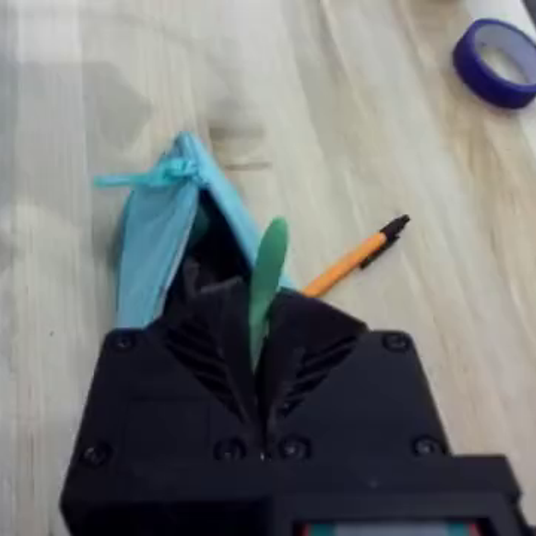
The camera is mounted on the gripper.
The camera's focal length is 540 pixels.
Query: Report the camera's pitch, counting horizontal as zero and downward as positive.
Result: Roughly 59°
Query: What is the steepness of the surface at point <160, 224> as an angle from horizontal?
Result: Roughly 66°
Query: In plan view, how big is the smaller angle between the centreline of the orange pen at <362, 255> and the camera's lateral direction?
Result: Roughly 41°
